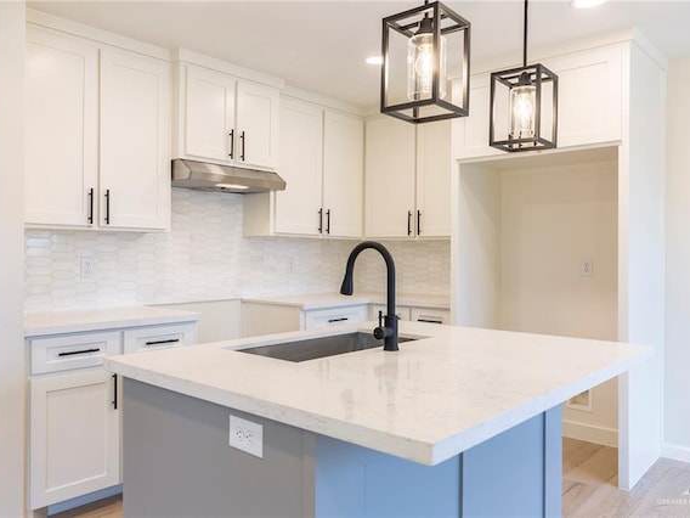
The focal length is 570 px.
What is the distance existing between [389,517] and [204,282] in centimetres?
272

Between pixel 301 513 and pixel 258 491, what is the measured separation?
6.3 inches

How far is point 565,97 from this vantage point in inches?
126

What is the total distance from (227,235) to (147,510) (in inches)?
99.1

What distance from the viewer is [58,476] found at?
8.48 ft

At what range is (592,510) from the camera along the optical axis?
9.18ft

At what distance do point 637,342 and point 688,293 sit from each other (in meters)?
0.60

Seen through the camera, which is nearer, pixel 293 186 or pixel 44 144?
pixel 44 144

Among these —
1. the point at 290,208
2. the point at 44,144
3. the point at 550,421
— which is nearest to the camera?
the point at 550,421

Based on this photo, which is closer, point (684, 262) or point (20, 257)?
point (20, 257)

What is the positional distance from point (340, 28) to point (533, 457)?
89.7 inches

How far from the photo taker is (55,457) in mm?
2575

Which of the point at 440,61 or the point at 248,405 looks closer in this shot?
the point at 248,405

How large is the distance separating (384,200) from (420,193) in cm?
34

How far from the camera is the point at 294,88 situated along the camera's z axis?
408 cm

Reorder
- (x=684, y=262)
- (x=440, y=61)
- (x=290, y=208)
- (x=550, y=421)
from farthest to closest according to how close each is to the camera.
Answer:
(x=290, y=208) → (x=684, y=262) → (x=550, y=421) → (x=440, y=61)

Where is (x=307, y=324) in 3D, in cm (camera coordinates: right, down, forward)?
(-25, 44, 380)

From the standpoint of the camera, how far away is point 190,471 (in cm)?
153

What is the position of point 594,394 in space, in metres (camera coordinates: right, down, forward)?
(1.67, 0.91, 3.83)

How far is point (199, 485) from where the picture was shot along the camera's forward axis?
1496 millimetres

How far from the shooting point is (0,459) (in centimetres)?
241

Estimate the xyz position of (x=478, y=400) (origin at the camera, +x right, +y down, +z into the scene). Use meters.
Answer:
(0.30, 0.31, 1.27)

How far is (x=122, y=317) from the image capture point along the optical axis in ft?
9.24
